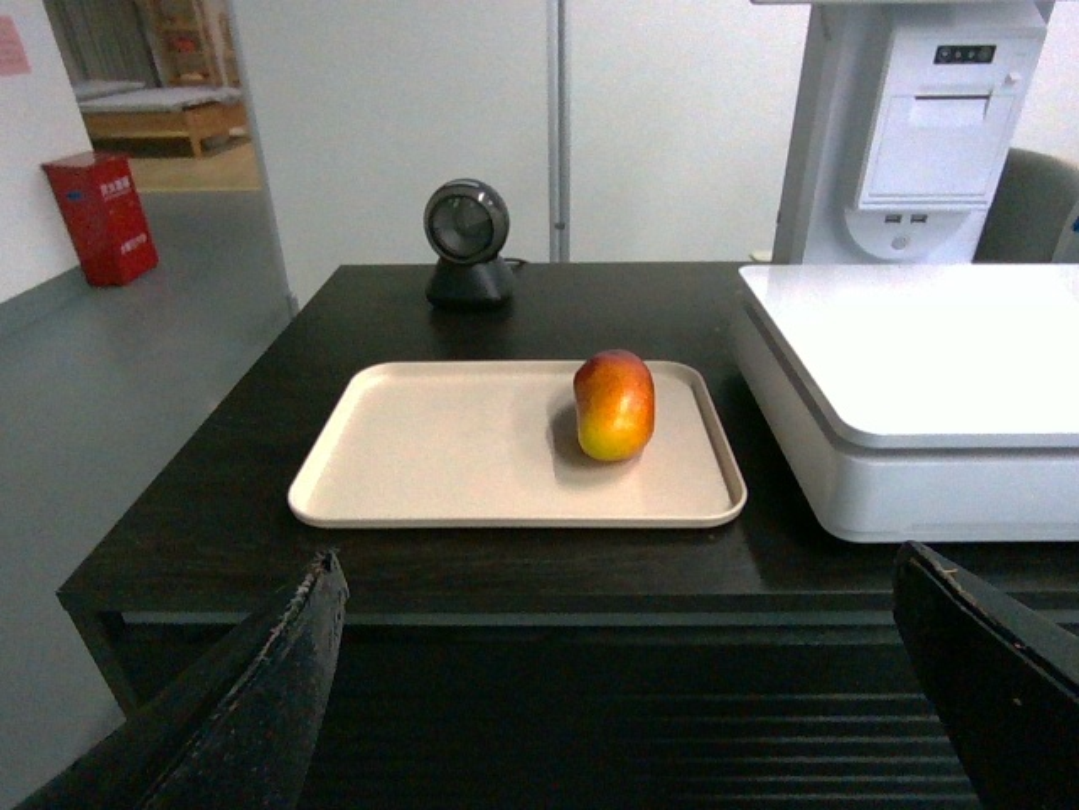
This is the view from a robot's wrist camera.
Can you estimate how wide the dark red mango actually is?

5.6 centimetres

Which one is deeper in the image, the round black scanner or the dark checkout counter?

The round black scanner

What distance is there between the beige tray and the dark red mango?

12.4 centimetres

